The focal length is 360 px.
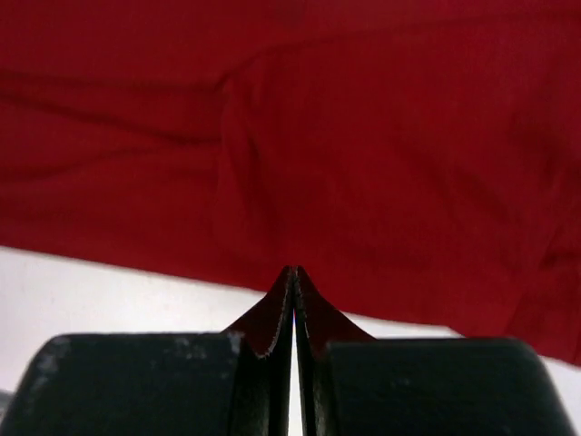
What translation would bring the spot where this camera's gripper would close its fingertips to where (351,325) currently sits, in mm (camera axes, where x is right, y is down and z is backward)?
(15, 8, 60)

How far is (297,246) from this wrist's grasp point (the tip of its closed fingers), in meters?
0.069

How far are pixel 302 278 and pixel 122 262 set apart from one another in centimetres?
16.0

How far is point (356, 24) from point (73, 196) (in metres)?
0.197

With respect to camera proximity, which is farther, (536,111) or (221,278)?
(221,278)

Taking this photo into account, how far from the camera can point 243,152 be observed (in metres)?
0.201

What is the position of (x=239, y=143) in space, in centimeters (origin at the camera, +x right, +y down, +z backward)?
(-3.3, -4.5, -20.0)

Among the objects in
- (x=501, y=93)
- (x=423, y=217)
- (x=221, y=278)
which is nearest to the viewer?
(x=501, y=93)

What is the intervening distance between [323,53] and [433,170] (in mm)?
84

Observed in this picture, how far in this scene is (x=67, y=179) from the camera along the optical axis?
222 millimetres

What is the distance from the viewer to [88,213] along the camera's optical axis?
0.749 feet

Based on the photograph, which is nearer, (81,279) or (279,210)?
(279,210)

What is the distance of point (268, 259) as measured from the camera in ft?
0.736

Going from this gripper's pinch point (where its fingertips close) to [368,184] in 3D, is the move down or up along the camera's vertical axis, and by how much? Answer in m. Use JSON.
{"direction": "up", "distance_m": 0.040}

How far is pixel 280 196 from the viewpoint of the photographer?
20.8 centimetres

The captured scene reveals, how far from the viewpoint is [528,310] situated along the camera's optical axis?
21.2 centimetres

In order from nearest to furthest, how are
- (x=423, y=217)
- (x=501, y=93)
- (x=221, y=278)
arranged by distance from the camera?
(x=501, y=93), (x=423, y=217), (x=221, y=278)

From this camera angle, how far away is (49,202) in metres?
0.228

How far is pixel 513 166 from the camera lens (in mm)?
185

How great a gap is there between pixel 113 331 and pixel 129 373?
0.887ft

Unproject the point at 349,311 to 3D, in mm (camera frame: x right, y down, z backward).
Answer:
(33, 56, -229)

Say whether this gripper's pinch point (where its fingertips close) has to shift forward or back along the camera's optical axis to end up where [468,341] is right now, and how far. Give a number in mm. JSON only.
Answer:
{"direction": "back", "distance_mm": 115}

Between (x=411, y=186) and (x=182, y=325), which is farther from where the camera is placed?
(x=182, y=325)

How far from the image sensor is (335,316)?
0.312 feet

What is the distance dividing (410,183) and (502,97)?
0.060 m

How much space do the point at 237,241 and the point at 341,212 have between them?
0.220ft

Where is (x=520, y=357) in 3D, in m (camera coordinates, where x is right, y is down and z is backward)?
(0.021, 0.013, -0.033)
